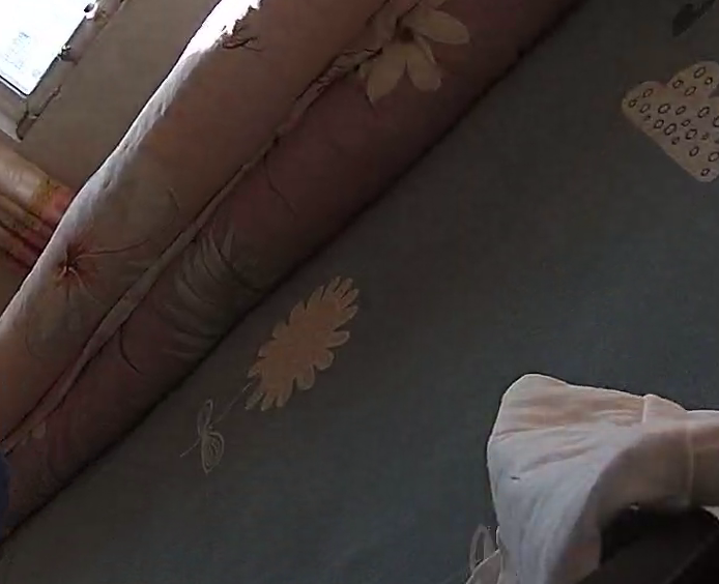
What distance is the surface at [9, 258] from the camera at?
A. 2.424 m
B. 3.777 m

A.

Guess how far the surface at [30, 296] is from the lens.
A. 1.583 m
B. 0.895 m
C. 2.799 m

B.

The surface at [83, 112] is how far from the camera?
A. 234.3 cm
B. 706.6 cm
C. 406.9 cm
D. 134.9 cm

A.

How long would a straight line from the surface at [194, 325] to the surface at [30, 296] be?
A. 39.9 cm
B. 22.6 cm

B.

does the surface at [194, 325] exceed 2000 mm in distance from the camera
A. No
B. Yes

A.

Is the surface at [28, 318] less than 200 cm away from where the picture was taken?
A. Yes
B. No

A.

